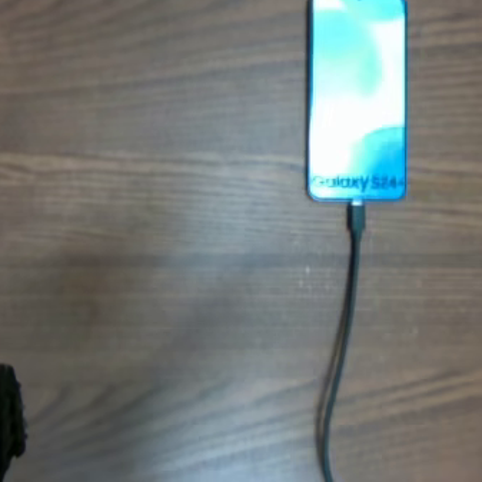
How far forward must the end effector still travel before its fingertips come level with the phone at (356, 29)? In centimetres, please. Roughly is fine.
~30 cm

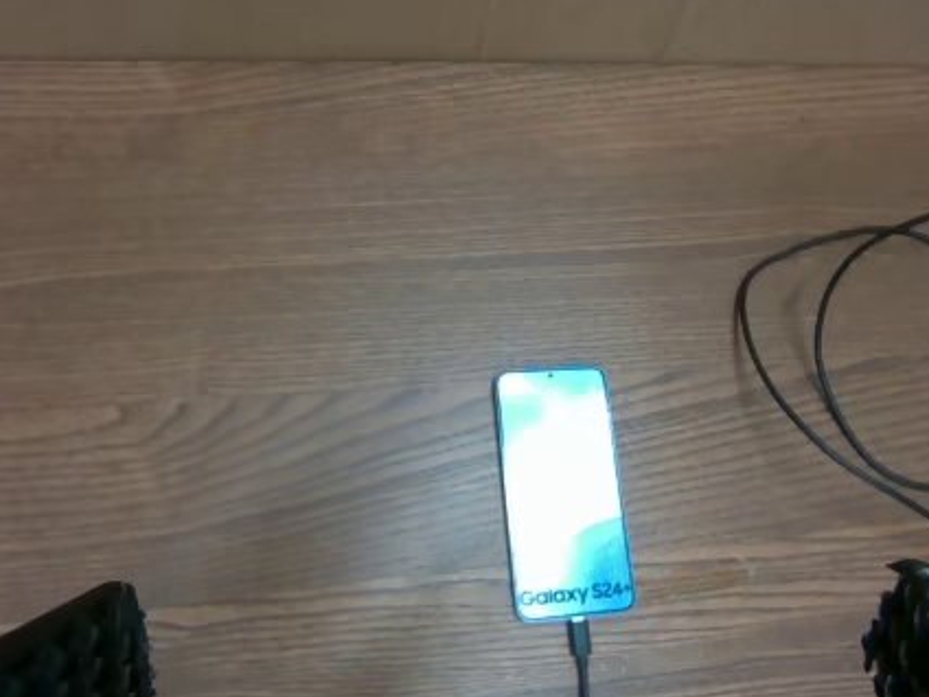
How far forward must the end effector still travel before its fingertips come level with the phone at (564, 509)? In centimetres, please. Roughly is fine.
~30 cm

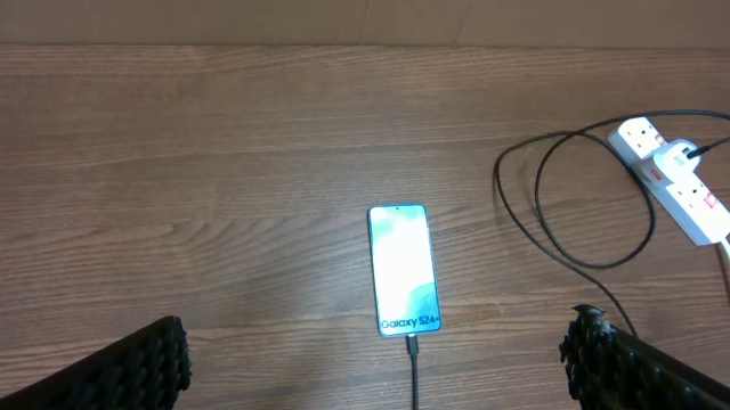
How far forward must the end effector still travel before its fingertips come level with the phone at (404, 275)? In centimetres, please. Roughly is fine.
~30 cm

